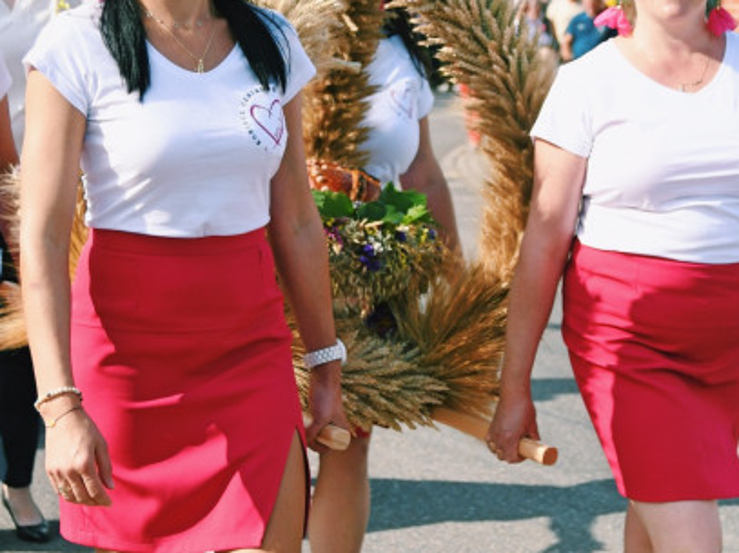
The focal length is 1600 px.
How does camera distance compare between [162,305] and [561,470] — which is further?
[561,470]

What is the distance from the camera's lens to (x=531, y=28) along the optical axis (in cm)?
393

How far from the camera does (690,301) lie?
331cm

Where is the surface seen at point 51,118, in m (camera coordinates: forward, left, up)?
(2.84, 0.56, 0.28)

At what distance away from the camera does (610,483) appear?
5.94m

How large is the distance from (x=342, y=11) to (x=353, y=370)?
2.92 ft

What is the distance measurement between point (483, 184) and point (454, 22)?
43cm

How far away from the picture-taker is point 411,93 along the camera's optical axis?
4.35 metres

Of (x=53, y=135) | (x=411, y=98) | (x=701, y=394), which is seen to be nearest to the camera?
(x=53, y=135)

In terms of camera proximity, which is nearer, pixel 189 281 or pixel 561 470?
pixel 189 281

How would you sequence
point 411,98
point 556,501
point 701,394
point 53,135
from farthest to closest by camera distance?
point 556,501 > point 411,98 > point 701,394 > point 53,135

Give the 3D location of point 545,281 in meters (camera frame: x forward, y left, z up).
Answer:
(3.43, -0.38, -0.01)

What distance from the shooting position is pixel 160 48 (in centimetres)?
293

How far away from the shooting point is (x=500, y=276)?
3.84 meters

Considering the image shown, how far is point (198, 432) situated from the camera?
295 cm

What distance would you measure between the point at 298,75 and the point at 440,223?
1.24 meters

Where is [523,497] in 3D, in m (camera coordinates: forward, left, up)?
(5.80, -0.55, -0.79)

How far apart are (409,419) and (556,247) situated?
52 centimetres

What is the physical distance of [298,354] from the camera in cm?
334

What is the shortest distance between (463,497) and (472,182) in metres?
1.85

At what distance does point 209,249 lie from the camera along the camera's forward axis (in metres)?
2.93

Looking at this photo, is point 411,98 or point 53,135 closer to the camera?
point 53,135

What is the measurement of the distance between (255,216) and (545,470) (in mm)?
3383
